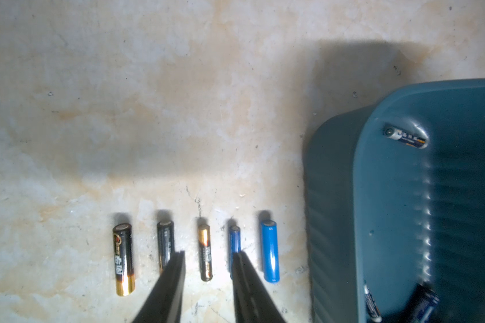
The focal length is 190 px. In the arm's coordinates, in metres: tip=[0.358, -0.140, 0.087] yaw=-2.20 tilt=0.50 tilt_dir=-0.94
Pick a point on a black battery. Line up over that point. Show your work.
Black battery: at (166, 227)
Going straight down, the gripper lands at: (200, 214)
Error right in the image: about -0.028 m
Error up in the image: about -0.004 m
Image right, in the arm's axes = (cos(yaw), sin(yaw)) = (cos(-2.20), sin(-2.20)) = (-0.589, -0.808)
Image up, in the arm's axes = (-sin(yaw), cos(yaw)) = (0.808, -0.589)
Move = error right * image right + error up * image up = -0.028 * (-0.589, -0.808) + (-0.004) * (0.808, -0.589) = (0.013, 0.025) m
Goal = tip + move = (0.358, -0.140) + (0.013, 0.025) = (0.371, -0.115) m
Distance to move = sqrt(0.013^2 + 0.025^2) = 0.028 m
Lined up to begin with (within 0.02 m)? 0.028 >= 0.02, so no
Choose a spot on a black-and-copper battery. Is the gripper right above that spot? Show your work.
Black-and-copper battery: at (124, 229)
Going straight down, the gripper lands at: (200, 214)
Error right in the image: about -0.059 m
Error up in the image: about -0.005 m
Image right, in the arm's axes = (cos(yaw), sin(yaw)) = (cos(-2.20), sin(-2.20)) = (-0.589, -0.808)
Image up, in the arm's axes = (-sin(yaw), cos(yaw)) = (0.808, -0.589)
Move = error right * image right + error up * image up = -0.059 * (-0.589, -0.808) + (-0.005) * (0.808, -0.589) = (0.031, 0.051) m
Goal = tip + move = (0.358, -0.140) + (0.031, 0.051) = (0.389, -0.089) m
Distance to move = sqrt(0.031^2 + 0.051^2) = 0.060 m
Lined up (within 0.02 m)? 0.060 >= 0.02, so no
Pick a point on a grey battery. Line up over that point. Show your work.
Grey battery: at (393, 132)
Going straight down, the gripper lands at: (200, 214)
Error right in the image: about 0.181 m
Error up in the image: about 0.067 m
Image right, in the arm's axes = (cos(yaw), sin(yaw)) = (cos(-2.20), sin(-2.20)) = (-0.589, -0.808)
Image up, in the arm's axes = (-sin(yaw), cos(yaw)) = (0.808, -0.589)
Move = error right * image right + error up * image up = 0.181 * (-0.589, -0.808) + 0.067 * (0.808, -0.589) = (-0.052, -0.186) m
Goal = tip + move = (0.358, -0.140) + (-0.052, -0.186) = (0.306, -0.326) m
Distance to move = sqrt((-0.052)^2 + (-0.186)^2) = 0.193 m
Lined up to begin with (within 0.02 m)? 0.193 >= 0.02, so no
